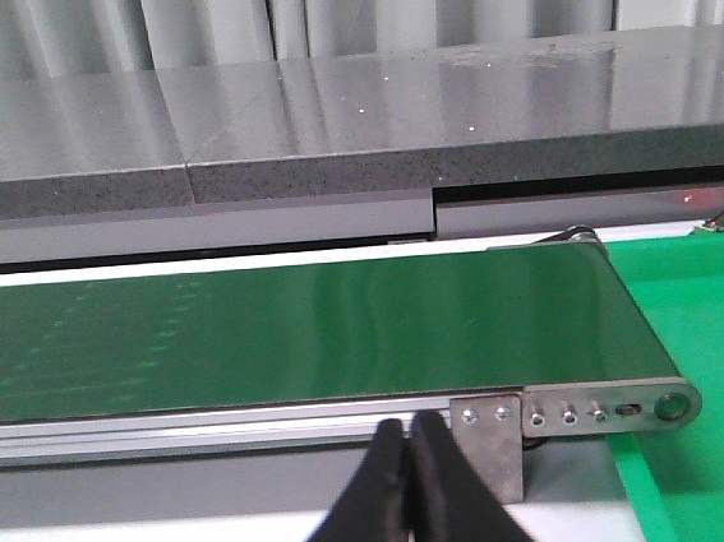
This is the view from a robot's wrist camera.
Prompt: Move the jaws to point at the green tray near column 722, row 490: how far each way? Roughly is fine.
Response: Relative to where the gripper currently aims, the green tray near column 722, row 490 lies 153mm right and 132mm down.

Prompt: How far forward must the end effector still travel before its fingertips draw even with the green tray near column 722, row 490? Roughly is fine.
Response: The approach-axis offset between the TCP and the green tray near column 722, row 490 is 163mm.

